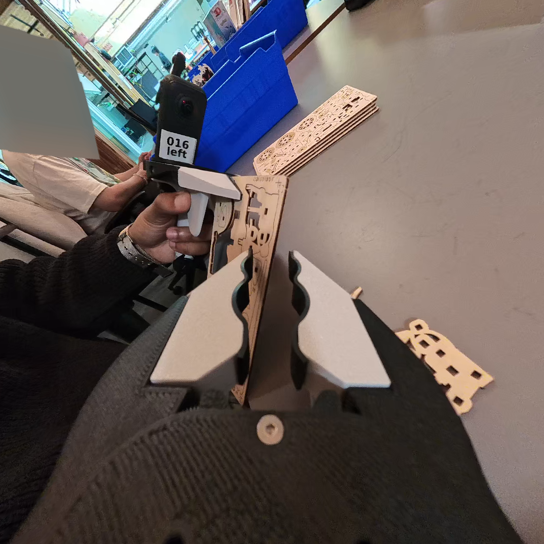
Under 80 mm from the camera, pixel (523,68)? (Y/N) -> N.
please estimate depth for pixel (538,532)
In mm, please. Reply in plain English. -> Depth: 81 mm.
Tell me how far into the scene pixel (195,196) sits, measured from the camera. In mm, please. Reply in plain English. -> 202 mm or so.
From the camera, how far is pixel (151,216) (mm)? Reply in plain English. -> It's about 241 mm away.
